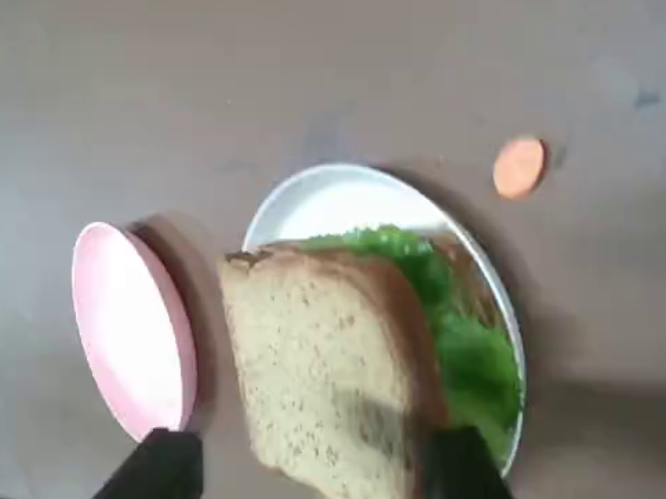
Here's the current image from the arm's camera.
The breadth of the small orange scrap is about 0.021 m.
